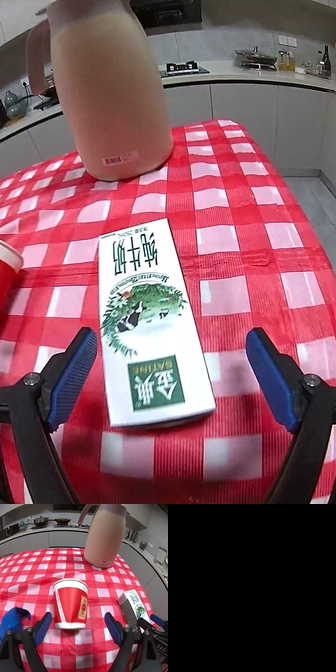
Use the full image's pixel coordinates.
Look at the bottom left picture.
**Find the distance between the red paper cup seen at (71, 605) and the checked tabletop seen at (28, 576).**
192 millimeters.

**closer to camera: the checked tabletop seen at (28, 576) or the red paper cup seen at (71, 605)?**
The red paper cup.

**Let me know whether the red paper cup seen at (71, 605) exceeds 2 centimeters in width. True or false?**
True.

